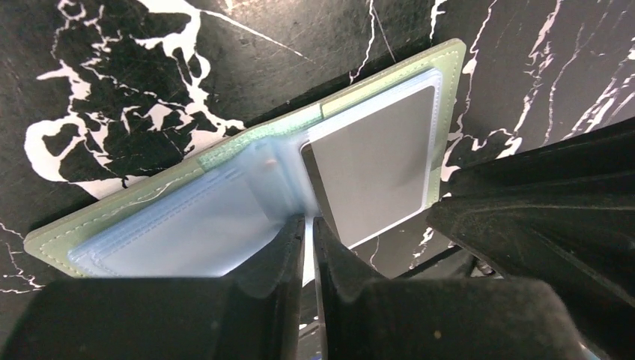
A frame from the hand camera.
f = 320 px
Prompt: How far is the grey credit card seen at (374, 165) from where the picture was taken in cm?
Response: 13.7

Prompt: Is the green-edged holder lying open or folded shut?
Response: Lying open

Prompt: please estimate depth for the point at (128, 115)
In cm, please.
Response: 8.8

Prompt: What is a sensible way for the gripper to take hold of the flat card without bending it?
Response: Grip it lightly by its edges

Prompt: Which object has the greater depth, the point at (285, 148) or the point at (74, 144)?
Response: point at (285, 148)

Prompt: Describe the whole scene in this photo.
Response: A pale green-edged holder with light blue inner panels lies on a black surface with white marble-like veins. A plain grey card with a dark stripe sits on one side of it. Black gripper parts reach in from the bottom and right of the view.

